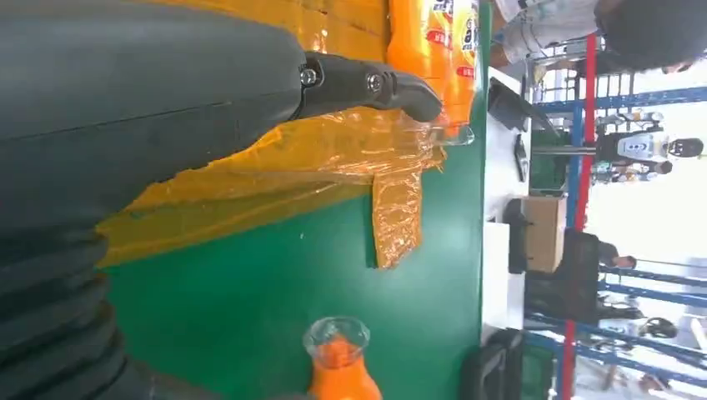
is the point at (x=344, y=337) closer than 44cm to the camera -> Yep.
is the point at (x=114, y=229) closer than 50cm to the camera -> Yep.
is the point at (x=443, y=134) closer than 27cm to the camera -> Nope.
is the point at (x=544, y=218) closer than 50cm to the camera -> Nope.
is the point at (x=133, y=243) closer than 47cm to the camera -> Yep.
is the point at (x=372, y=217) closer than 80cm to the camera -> Yep.
